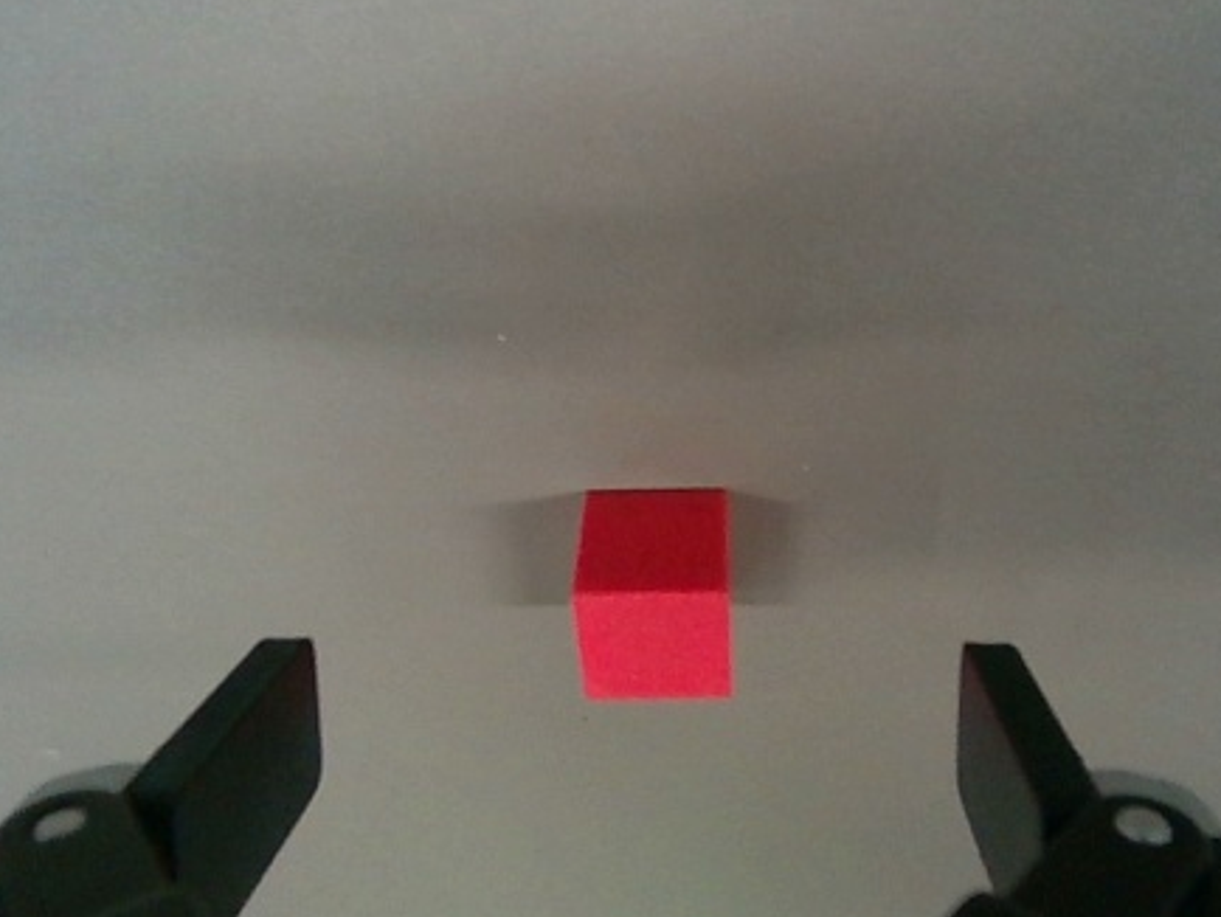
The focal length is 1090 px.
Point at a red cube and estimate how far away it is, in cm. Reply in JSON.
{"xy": [654, 561], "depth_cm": 24.2}
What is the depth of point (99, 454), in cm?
25.5
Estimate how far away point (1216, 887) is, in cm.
10.0
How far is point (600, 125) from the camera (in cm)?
21.4
